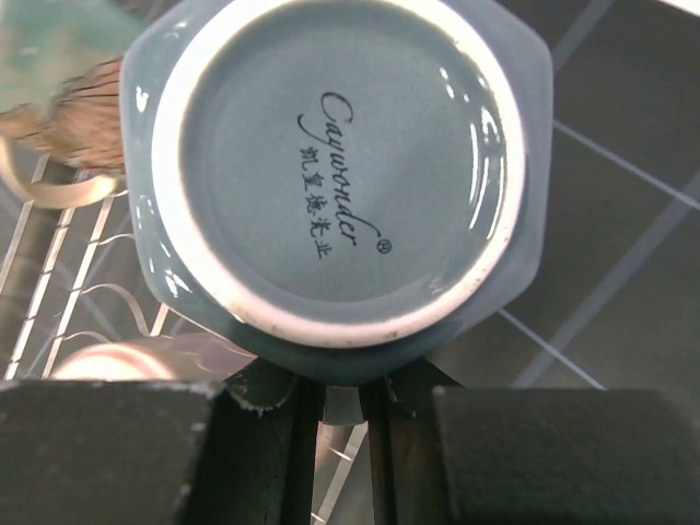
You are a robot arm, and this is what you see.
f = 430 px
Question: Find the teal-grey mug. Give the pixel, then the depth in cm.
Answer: (339, 163), 8 centimetres

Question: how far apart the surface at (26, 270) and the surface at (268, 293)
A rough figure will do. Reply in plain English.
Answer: ~35 centimetres

